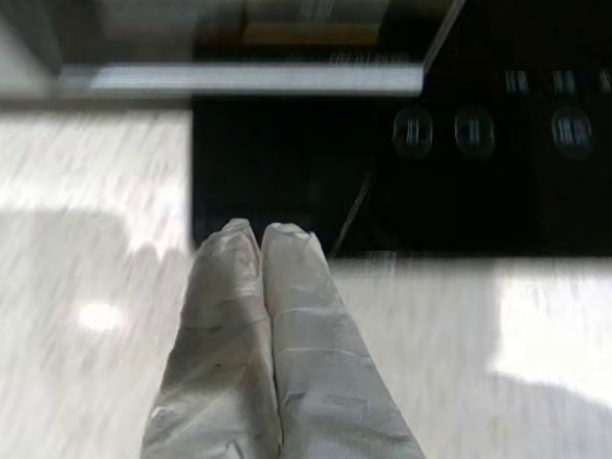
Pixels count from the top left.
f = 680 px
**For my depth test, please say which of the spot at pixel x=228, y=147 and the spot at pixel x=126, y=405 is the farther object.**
spot at pixel x=228, y=147

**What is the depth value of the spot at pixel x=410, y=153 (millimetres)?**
228

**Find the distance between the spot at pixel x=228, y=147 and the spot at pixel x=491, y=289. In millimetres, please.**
92

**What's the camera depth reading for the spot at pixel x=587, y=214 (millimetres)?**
229

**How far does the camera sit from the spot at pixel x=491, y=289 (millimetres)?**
217

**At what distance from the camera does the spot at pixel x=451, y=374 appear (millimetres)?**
207

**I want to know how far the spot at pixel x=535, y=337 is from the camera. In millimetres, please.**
214

